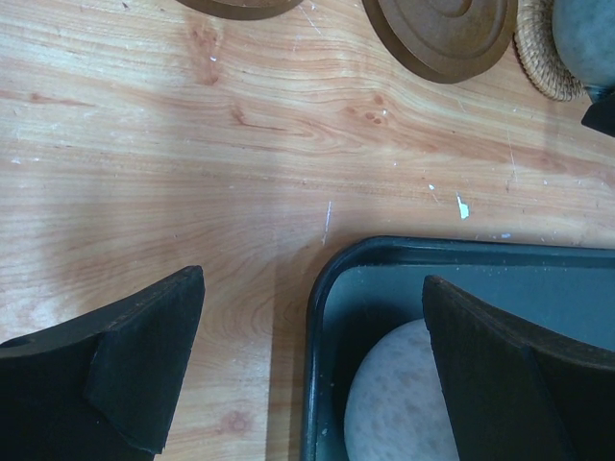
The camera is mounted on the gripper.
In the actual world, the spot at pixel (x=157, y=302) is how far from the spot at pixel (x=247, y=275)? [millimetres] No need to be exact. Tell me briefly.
Approximately 69 mm.
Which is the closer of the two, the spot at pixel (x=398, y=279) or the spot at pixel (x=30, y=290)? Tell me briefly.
Closer: the spot at pixel (x=30, y=290)
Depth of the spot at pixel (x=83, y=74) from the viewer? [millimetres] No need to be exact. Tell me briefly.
Close to 144 mm.
